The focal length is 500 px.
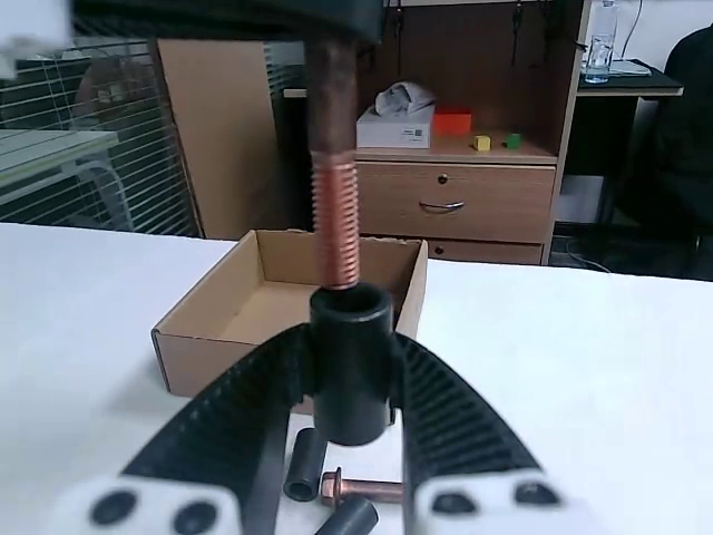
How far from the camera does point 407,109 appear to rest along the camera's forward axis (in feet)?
3.77

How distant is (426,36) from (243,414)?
1.19m

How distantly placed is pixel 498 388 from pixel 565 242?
146.0 centimetres

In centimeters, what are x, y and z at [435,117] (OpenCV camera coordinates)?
(19.4, -33.1, 117.5)

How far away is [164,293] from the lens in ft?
1.41

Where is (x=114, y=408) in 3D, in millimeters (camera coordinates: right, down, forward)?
(-147, 92, 314)

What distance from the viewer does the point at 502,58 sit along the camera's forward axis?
113.4cm

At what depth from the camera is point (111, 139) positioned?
3.184ft

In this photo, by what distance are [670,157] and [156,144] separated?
50.39 inches

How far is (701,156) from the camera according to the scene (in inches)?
51.80

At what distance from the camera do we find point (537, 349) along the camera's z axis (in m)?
0.34

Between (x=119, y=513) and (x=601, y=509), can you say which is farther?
(x=601, y=509)

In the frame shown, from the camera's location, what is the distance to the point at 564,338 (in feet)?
1.15

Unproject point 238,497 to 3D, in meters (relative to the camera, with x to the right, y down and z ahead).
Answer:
(-0.017, 0.036, 0.077)

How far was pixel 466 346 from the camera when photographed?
347mm

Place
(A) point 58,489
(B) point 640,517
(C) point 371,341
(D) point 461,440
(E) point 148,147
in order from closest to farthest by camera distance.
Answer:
(D) point 461,440, (C) point 371,341, (B) point 640,517, (A) point 58,489, (E) point 148,147

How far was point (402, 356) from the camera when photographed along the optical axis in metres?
0.12

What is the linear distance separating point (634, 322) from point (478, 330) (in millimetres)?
110

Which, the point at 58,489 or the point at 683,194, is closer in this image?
the point at 58,489

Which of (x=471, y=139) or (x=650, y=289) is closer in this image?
(x=650, y=289)

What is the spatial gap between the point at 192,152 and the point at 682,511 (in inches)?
42.10

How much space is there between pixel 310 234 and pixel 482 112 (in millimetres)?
932

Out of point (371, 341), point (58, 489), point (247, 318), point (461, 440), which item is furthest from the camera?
point (247, 318)
